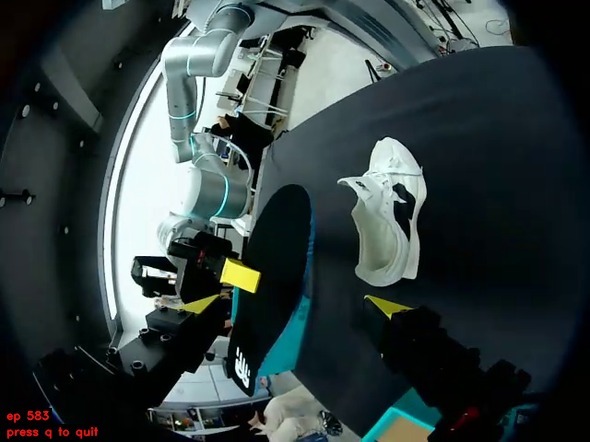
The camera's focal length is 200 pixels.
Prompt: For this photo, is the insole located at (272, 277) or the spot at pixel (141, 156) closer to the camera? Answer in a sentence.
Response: Between the insole located at (272, 277) and the spot at pixel (141, 156), the one more in the foreground is the insole located at (272, 277).

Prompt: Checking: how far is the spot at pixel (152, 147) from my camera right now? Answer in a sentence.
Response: The spot at pixel (152, 147) is at a depth of 2.425 meters.

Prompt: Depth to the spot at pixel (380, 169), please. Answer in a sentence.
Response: The distance from the camera to the spot at pixel (380, 169) is 0.313 meters.

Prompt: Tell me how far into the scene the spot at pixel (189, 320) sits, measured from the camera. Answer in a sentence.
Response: From the lens, the spot at pixel (189, 320) is about 0.064 meters away.

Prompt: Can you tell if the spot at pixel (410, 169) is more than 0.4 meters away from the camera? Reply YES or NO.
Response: NO

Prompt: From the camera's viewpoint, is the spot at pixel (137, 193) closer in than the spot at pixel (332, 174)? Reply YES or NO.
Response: NO

